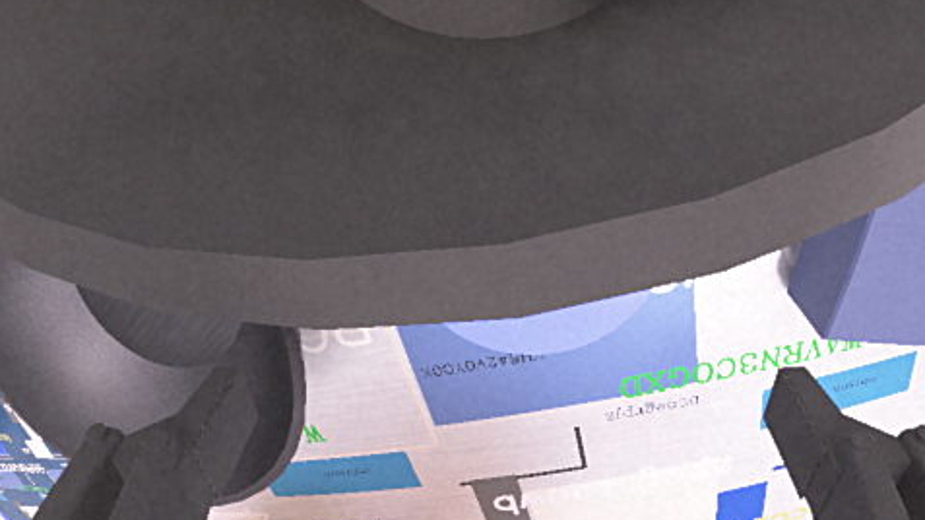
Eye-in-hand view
(1) Follow the gripper's pointing line: does it get within 2 in of the block at [918, 251]?
Solution: No
(2) Tell me the along-axis distance from the gripper's tips to the block at [918, 251]. Use inches. Leave out the unit.
Solution: 0.7
(3) How far apart sideways are the gripper tips and the spot at [619, 301], and in what direction (inches)?
Solution: right by 1.0
(4) How far to go forward till I'm level with the spot at [619, 301] (inches)? Leave out the unit.
Solution: 1.0
